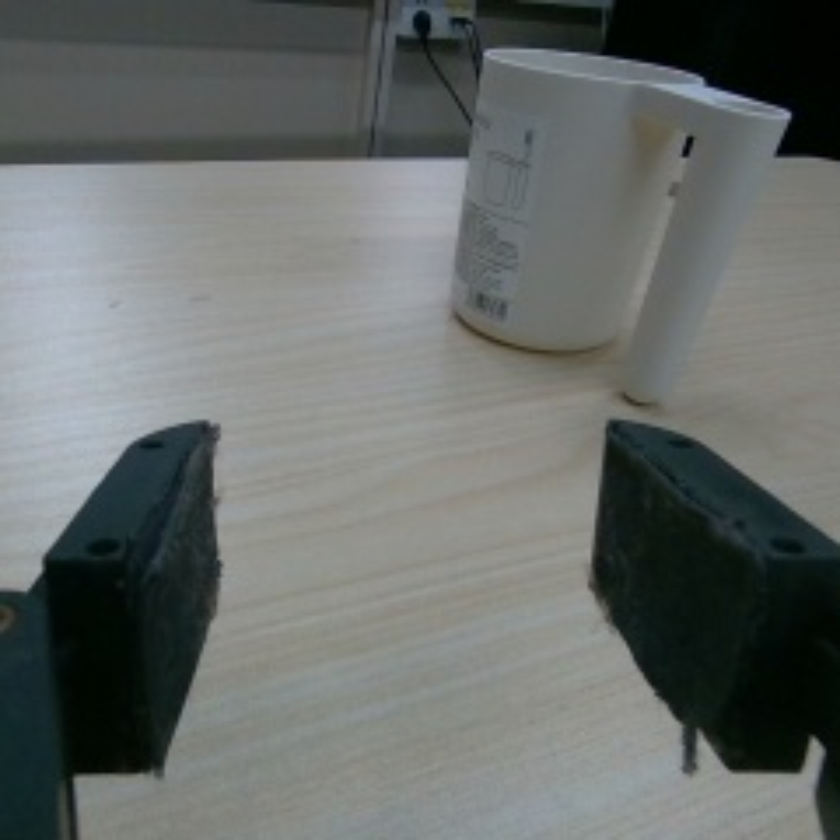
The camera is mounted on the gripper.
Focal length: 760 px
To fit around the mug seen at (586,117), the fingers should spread 89 millimetres.
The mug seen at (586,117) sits 231 millimetres from the camera.
